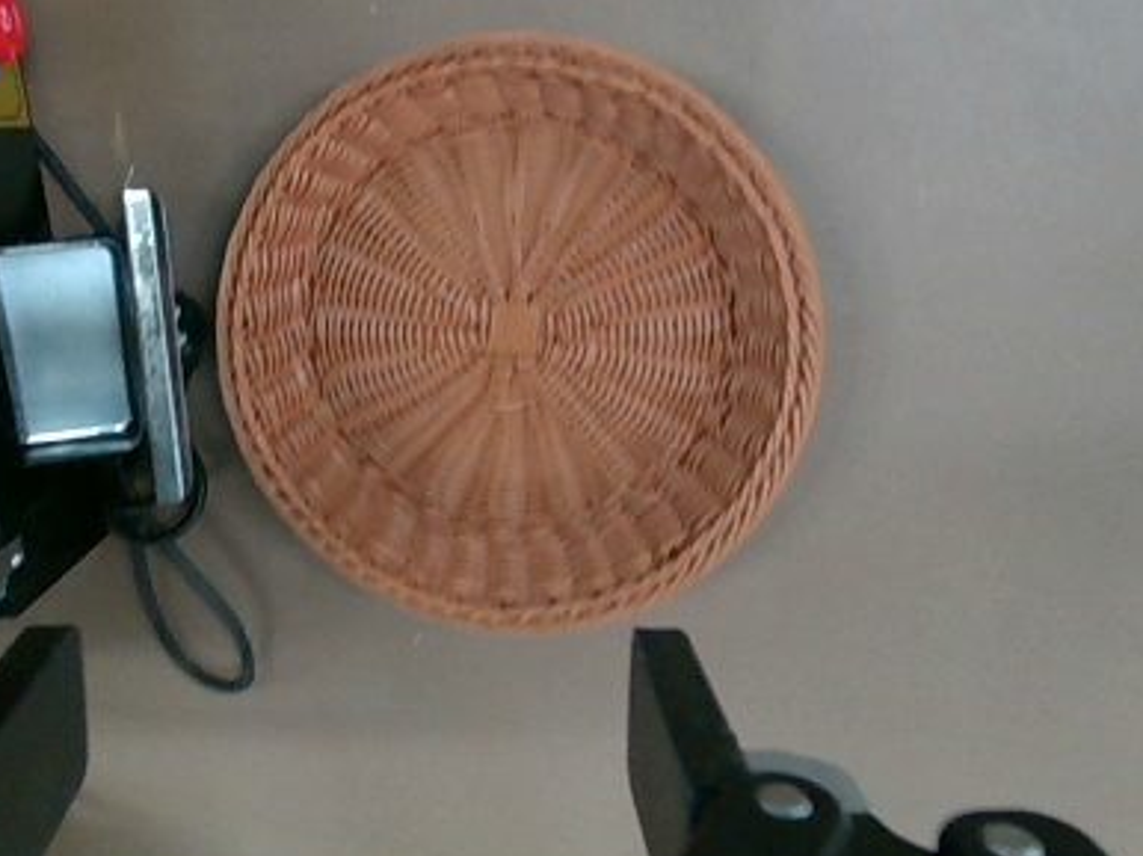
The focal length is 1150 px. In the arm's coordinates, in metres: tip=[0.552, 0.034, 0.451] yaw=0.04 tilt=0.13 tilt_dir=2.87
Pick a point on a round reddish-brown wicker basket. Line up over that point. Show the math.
Round reddish-brown wicker basket: at (522, 306)
Going straight down, the gripper lands at: (525, 290)
Offset right in the image ~ -0.001 m
Offset up in the image ~ -0.009 m
Image right, in the arm's axes = (cos(yaw), sin(yaw)) = (cos(0.04), sin(0.04)) = (0.999, 0.040)
Image up, in the arm's axes = (-sin(yaw), cos(yaw)) = (-0.040, 0.999)
Move = offset right * image right + offset up * image up = -0.001 * (0.999, 0.040) + (-0.009) * (-0.040, 0.999) = (-0.001, -0.009) m
Target = tip + move = (0.552, 0.034) + (-0.001, -0.009) = (0.551, 0.025) m
Distance to move = sqrt((-0.001)**2 + (-0.009)**2) = 0.009 m
Lined up before moving (within 0.02 m)? 0.009 < 0.02, so yes
